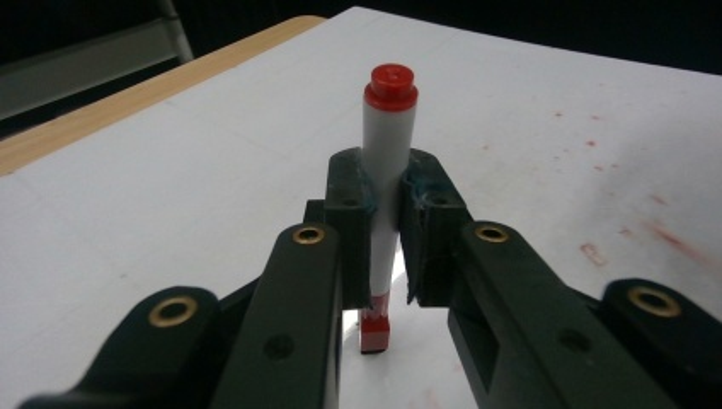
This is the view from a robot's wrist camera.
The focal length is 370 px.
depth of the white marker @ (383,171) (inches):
3.8
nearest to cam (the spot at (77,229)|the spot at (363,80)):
spot at (77,229)
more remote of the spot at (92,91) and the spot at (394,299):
spot at (92,91)
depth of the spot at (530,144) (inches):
10.2
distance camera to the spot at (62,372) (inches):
6.2
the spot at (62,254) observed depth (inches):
8.0
